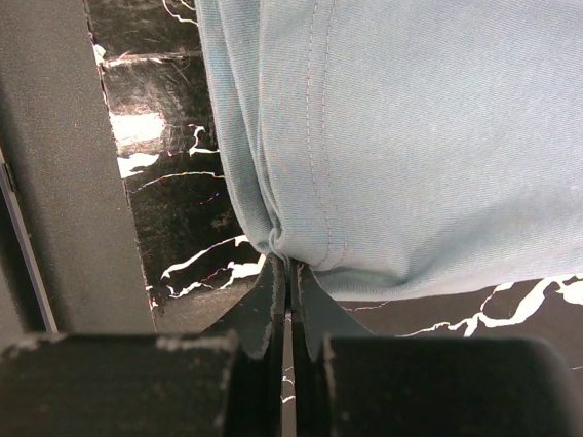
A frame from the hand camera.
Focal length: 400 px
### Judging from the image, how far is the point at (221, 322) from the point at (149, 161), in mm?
73

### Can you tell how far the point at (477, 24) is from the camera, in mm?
138

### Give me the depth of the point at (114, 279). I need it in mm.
148

